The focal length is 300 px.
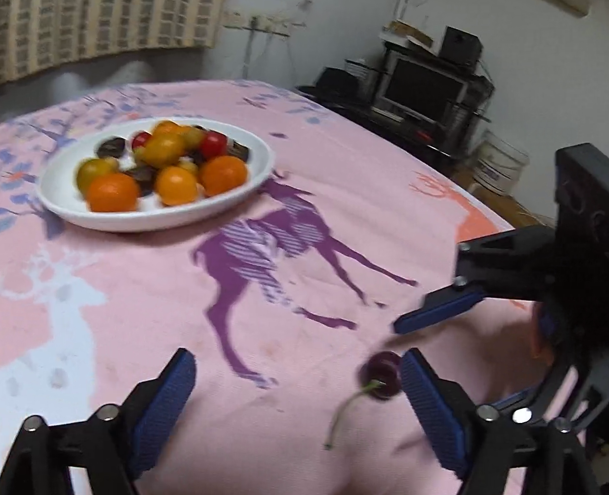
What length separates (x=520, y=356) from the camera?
202 mm

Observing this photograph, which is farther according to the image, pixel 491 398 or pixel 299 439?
pixel 491 398

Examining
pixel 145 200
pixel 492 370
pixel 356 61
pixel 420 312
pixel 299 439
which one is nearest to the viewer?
pixel 299 439

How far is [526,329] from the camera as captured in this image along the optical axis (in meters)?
0.23

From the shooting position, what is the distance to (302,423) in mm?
137

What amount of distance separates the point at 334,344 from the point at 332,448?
0.07 meters

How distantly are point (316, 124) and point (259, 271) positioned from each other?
38.7 centimetres

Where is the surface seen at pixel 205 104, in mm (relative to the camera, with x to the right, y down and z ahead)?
(-195, -292, 520)

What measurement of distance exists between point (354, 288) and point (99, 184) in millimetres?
217

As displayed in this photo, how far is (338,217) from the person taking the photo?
0.30 meters

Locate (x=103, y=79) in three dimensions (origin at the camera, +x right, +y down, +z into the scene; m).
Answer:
(-0.695, -0.619, 0.738)

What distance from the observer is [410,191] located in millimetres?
392

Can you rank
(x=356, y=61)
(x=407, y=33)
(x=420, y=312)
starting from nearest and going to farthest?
1. (x=420, y=312)
2. (x=407, y=33)
3. (x=356, y=61)

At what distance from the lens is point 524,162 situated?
1.06 metres

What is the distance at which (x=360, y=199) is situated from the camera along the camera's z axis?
1.116 feet

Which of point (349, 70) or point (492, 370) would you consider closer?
point (492, 370)

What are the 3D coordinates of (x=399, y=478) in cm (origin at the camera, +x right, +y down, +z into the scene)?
(5.4, 12.4, 11.9)

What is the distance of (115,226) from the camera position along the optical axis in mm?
182

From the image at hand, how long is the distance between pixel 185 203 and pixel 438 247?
26.0 cm

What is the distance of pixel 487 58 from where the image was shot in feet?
3.54

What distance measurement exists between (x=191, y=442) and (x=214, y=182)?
0.648 ft

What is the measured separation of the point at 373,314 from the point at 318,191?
0.17 m

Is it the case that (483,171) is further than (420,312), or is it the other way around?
(483,171)
